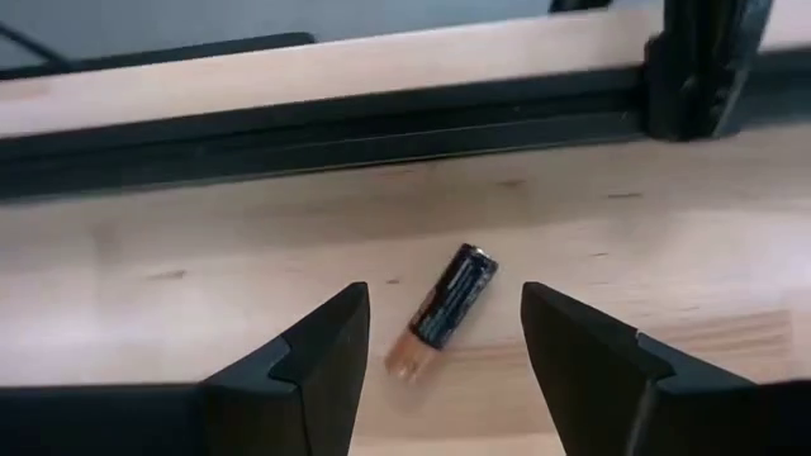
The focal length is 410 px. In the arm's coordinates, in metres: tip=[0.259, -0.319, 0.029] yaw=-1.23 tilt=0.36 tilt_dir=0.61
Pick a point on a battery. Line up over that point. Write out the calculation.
Battery: pixel (444, 310)
Going straight down, the gripper lands at: (453, 286)
Gap right in the image: about -0.004 m
Gap up in the image: about -0.007 m
Image right, in the arm's axes = (cos(yaw), sin(yaw)) = (cos(-1.23), sin(-1.23)) = (0.334, -0.942)
Image up, in the arm's axes = (-sin(yaw), cos(yaw)) = (0.942, 0.334)
Move = gap right * image right + gap up * image up = -0.004 * (0.334, -0.942) + (-0.007) * (0.942, 0.334) = (-0.008, 0.001) m
New position = tip + move = (0.259, -0.319) + (-0.008, 0.001) = (0.251, -0.318) m
Length of the move = sqrt((-0.008)^2 + 0.001^2) = 0.008 m
Already lined up (within 0.02 m)? 0.008 < 0.02, so yes
